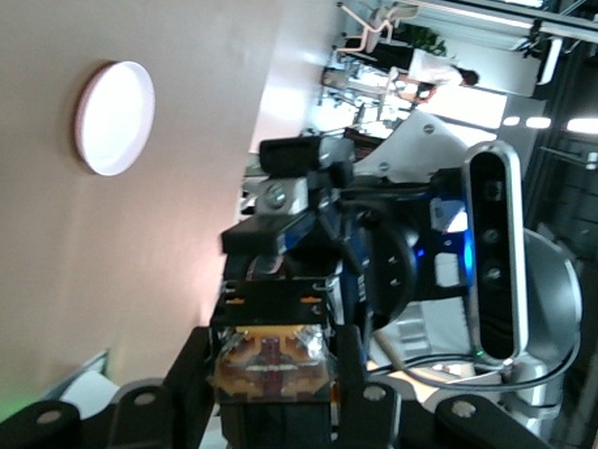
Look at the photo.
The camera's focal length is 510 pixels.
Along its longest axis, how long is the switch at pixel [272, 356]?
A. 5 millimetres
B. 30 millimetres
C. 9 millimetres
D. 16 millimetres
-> B
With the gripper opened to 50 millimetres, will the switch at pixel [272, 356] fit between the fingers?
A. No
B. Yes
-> B
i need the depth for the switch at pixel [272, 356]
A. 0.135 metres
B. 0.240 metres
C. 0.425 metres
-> A
